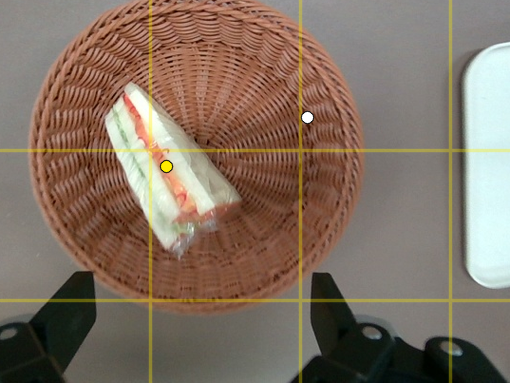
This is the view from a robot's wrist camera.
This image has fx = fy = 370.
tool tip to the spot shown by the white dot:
0.225 m
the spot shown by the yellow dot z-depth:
0.276 m
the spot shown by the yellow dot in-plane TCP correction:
left 0.037 m, up 0.028 m
